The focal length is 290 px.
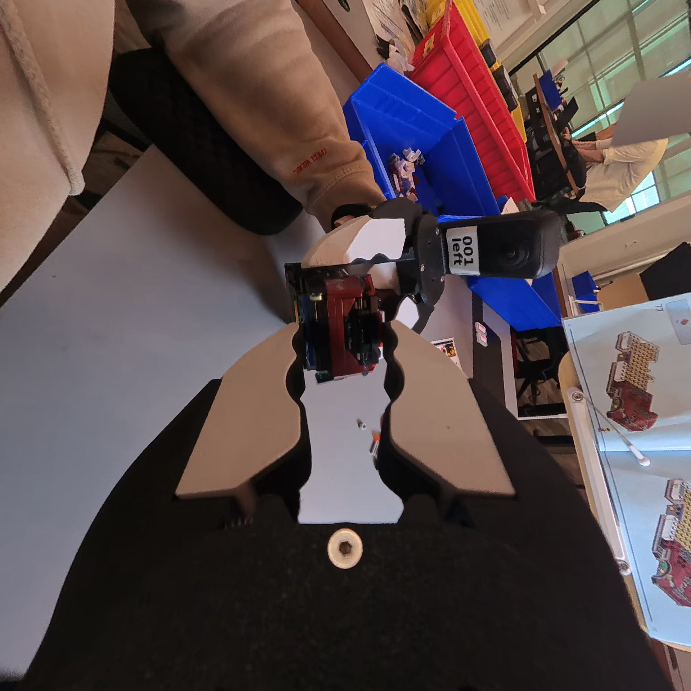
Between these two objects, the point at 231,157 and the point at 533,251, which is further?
the point at 231,157

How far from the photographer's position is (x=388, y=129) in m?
0.495

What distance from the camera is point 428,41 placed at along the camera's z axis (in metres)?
0.641

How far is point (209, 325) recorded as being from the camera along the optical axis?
9.69 inches

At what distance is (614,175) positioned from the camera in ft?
9.405

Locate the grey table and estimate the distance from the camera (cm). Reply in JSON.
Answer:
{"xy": [112, 299], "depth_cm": 20.6}

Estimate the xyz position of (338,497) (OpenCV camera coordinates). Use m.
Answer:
(-0.007, 0.151, 0.289)

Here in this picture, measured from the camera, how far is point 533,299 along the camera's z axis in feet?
2.052

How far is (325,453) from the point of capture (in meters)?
0.291

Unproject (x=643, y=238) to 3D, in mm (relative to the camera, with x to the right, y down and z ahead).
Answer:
(4141, -1489, 4031)

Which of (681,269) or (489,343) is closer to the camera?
(489,343)

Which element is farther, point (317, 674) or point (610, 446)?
point (610, 446)

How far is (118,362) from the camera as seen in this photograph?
199 mm

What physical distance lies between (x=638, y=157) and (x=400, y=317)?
3965mm

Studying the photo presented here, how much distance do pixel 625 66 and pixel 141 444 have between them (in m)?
7.467

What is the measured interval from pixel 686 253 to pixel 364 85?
2031 millimetres

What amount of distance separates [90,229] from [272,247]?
149mm

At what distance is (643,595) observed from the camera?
12.55 inches
